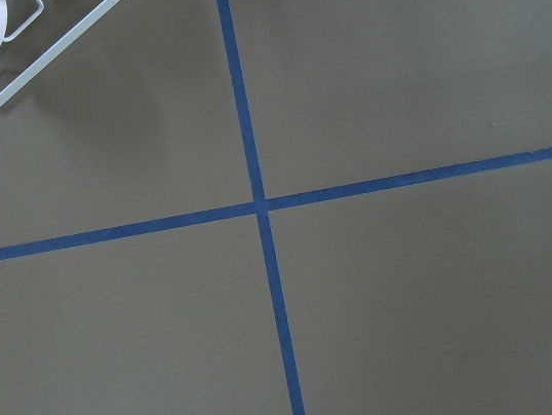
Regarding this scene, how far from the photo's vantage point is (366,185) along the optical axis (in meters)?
0.400

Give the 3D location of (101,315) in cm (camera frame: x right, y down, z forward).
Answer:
(-14.5, 8.9, 39.4)

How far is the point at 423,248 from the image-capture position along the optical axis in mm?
400

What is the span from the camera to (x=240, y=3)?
399 mm

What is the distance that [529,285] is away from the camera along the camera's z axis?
0.402 meters

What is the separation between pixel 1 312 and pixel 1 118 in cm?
16.1

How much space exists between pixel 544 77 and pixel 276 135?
23.2cm

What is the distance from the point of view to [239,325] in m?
0.396

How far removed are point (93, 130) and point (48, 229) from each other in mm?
90

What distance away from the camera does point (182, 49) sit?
0.398m

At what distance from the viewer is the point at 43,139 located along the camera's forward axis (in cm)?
39.4

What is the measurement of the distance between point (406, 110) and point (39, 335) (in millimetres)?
358

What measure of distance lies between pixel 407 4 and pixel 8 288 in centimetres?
40.8

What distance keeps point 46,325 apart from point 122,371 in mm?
73

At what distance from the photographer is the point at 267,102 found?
15.70 inches

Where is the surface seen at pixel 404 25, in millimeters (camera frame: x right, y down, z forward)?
(108, -154, 402)

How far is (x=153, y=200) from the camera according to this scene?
0.396 m

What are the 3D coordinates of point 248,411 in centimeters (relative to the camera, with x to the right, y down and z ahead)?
(-2.2, 16.8, 39.5)
